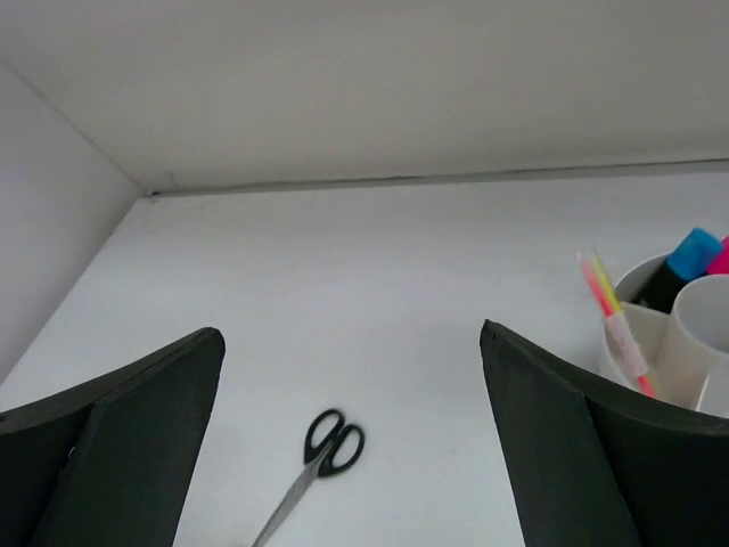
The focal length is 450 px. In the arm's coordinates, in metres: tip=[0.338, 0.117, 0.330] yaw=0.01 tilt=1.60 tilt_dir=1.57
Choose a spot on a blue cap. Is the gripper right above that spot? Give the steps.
Blue cap: at (697, 251)
Spot straight below the gripper: (491, 534)
Offset right in the picture: about 0.195 m
Offset up in the picture: about 0.144 m
Picture right, in the arm's axes = (cos(yaw), sin(yaw)) = (cos(0.01), sin(0.01)) = (1.000, 0.010)
Picture up, in the arm's axes = (-sin(yaw), cos(yaw)) = (-0.010, 1.000)
Move = offset right * picture right + offset up * picture up = 0.195 * (1.000, 0.010) + 0.144 * (-0.010, 1.000) = (0.194, 0.146) m
Target = tip + move = (0.338, 0.117) + (0.194, 0.146) = (0.532, 0.263) m
Distance to move = sqrt(0.194^2 + 0.146^2) = 0.243 m
Lined up (within 0.02 m)? 0.243 >= 0.02, so no
